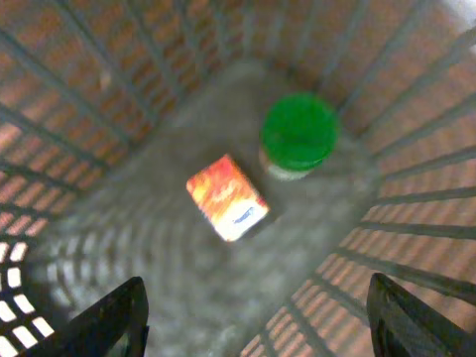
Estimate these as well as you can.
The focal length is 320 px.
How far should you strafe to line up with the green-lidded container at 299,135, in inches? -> right: 1.4 in
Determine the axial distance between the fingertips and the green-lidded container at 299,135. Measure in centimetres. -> about 20.3 cm
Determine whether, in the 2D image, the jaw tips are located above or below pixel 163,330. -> above
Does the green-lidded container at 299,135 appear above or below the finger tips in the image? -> above
